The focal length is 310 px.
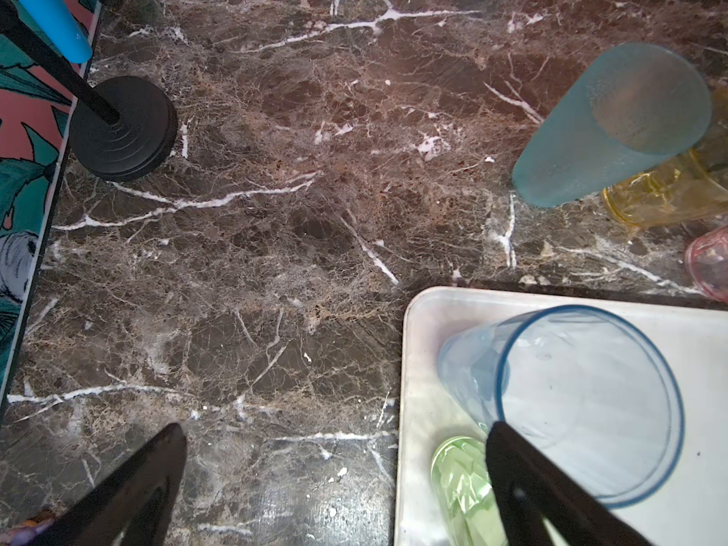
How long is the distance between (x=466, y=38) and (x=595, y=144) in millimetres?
217

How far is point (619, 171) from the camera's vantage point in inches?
9.22

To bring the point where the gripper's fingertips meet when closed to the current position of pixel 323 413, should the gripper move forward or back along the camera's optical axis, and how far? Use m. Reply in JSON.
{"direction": "forward", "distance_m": 0.183}

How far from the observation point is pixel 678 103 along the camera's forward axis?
21.7 cm

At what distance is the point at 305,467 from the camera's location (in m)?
0.27

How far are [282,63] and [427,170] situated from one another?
7.93 inches

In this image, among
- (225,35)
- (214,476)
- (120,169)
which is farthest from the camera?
(225,35)

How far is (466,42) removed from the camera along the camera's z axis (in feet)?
1.16

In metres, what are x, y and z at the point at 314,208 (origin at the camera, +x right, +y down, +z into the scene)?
(-0.053, -0.063, 0.311)

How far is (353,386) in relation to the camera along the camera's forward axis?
0.28 metres

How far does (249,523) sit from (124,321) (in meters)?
0.21

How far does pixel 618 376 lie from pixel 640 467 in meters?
0.04

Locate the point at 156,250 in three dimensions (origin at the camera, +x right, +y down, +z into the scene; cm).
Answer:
(-21.3, -2.2, 29.4)

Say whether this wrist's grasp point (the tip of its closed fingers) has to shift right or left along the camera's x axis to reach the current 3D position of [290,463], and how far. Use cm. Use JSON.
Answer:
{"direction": "left", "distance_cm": 5.7}

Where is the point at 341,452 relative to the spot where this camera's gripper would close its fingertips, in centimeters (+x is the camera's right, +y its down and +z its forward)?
(-1.1, 10.1, 17.8)

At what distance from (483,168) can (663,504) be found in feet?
1.01

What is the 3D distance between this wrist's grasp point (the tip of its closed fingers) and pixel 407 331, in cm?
20.0

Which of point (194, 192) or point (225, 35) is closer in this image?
point (194, 192)

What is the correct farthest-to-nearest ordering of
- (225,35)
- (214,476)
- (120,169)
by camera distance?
(225,35) > (120,169) > (214,476)

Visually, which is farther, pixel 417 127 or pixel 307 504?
pixel 417 127

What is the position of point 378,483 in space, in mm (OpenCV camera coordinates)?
(11, 170, 272)

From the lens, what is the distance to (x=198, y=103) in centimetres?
32.4

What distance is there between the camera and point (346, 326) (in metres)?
0.29

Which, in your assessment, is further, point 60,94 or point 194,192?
point 60,94

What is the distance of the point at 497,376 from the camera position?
0.500ft

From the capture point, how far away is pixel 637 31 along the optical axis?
366mm

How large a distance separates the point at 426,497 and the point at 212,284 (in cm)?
26.3
